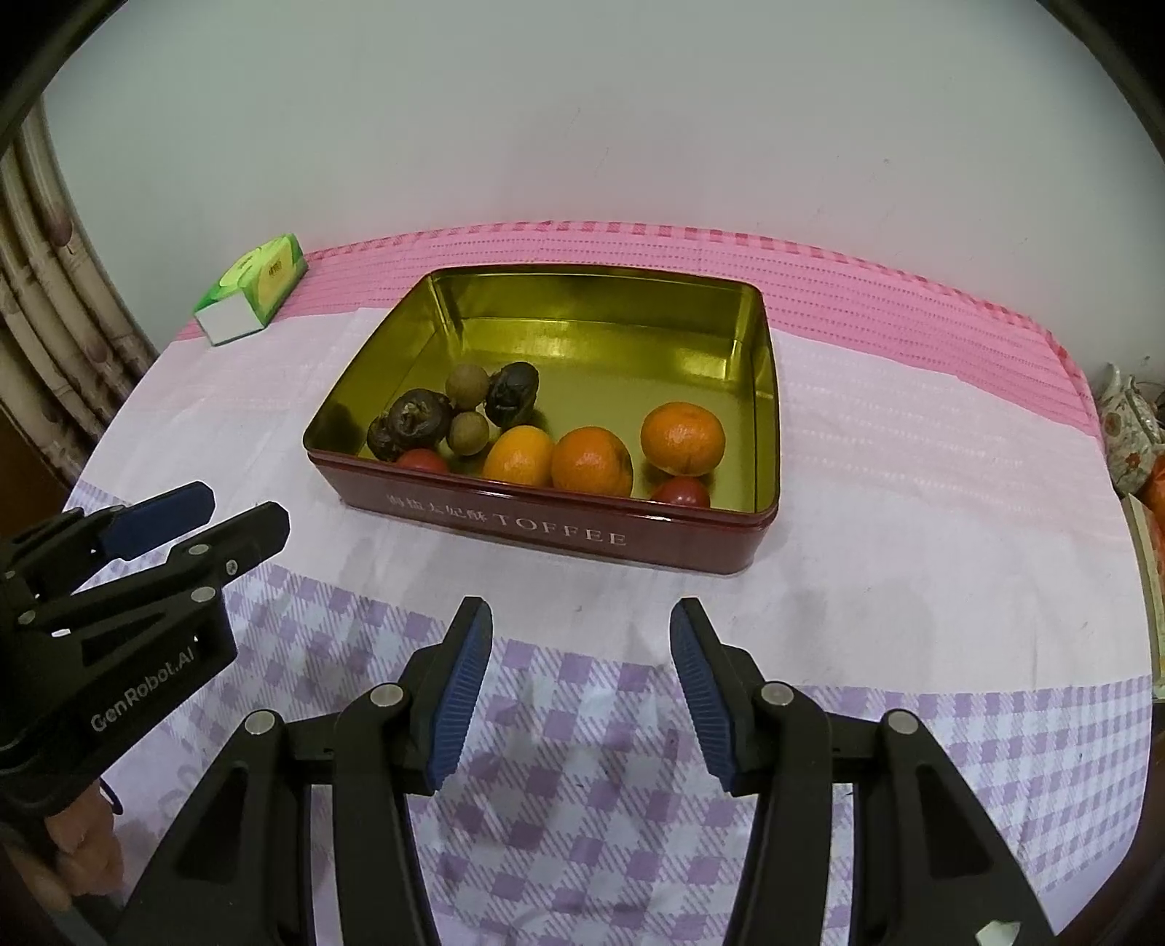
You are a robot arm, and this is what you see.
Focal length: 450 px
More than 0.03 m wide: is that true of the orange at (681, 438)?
Yep.
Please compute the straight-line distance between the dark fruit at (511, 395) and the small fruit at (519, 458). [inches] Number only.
1.7
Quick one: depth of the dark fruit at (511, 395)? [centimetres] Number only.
23.0
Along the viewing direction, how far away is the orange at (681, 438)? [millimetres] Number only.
207
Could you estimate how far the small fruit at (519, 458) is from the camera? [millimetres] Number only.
207
